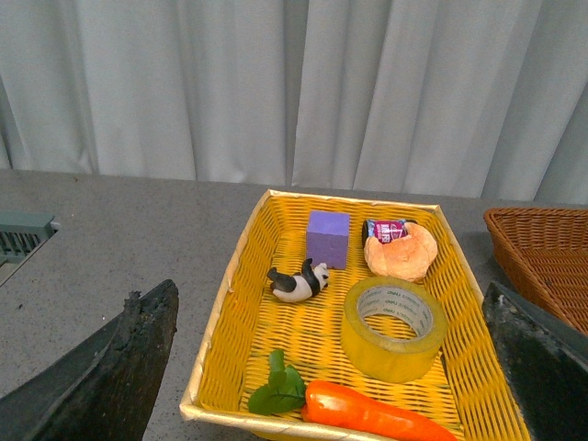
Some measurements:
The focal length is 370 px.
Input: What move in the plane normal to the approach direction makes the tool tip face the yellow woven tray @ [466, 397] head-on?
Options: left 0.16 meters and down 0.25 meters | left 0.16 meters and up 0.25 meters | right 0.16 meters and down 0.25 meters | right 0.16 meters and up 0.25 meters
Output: right 0.16 meters and down 0.25 meters
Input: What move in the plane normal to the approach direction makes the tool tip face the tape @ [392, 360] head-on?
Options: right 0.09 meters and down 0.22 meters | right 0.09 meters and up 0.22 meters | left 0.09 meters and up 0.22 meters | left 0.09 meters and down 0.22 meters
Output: right 0.09 meters and down 0.22 meters
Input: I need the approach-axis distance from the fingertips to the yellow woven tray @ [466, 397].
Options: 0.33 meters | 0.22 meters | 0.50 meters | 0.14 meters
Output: 0.14 meters
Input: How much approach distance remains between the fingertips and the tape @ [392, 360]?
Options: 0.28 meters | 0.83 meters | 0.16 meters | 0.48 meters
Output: 0.16 meters
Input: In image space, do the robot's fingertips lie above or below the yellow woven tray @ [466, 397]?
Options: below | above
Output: above
